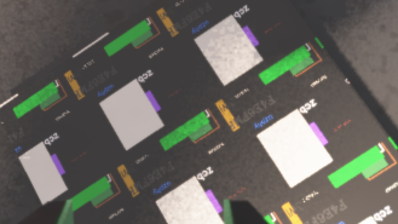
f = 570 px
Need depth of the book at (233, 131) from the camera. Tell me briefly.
10.1 inches from the camera.
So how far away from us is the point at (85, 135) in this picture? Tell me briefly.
The camera is 10.6 inches from the point at (85, 135).
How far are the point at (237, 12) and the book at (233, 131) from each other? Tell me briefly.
I'd say 2.2 inches.
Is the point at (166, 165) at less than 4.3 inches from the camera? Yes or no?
no
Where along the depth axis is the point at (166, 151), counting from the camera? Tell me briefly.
10.3 inches.
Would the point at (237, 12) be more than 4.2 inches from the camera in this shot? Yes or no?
yes
